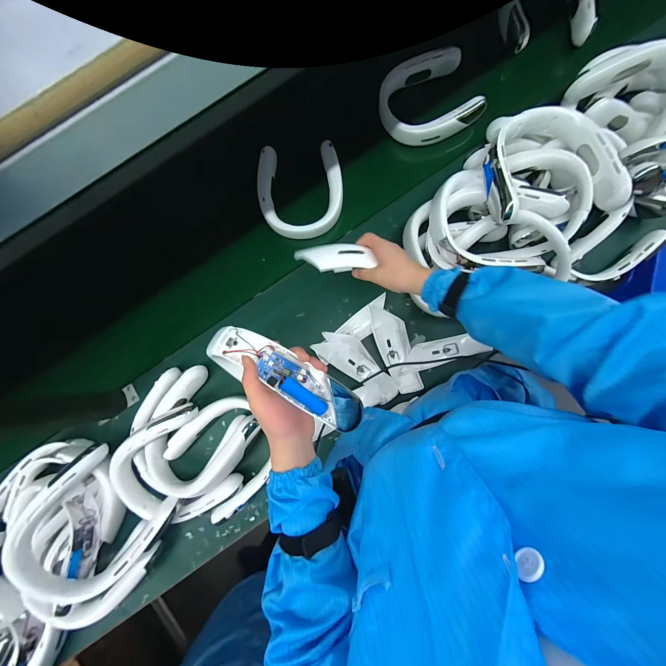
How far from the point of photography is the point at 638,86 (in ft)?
2.009

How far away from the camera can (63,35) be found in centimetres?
24.4

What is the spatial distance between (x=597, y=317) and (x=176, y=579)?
0.815m

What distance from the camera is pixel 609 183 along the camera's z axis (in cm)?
47.7

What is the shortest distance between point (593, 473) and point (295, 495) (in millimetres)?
247

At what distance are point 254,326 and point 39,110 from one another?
1.518 ft

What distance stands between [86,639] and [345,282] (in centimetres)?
91.5

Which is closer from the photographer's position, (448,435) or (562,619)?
(562,619)

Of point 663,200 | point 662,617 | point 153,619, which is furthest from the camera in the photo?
point 153,619

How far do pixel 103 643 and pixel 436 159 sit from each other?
5.232ft

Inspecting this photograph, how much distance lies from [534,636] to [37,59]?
520 millimetres

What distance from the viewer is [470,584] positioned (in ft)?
0.586

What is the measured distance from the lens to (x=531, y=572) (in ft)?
0.559

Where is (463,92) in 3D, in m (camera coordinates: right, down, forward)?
(0.327, -0.602, 0.713)

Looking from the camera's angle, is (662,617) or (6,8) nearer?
(662,617)

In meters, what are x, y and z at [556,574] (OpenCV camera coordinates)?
(0.128, 0.139, 0.163)

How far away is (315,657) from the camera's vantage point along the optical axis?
0.261 m

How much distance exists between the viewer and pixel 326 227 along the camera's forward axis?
613 mm

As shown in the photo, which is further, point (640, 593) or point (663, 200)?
point (663, 200)

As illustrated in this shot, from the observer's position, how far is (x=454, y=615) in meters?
0.170

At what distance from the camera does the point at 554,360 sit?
299mm

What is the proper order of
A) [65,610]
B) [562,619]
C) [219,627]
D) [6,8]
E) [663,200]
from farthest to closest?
[219,627] > [663,200] > [65,610] > [6,8] > [562,619]

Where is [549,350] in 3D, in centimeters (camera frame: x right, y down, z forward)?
(22.7, 1.8, 29.9)
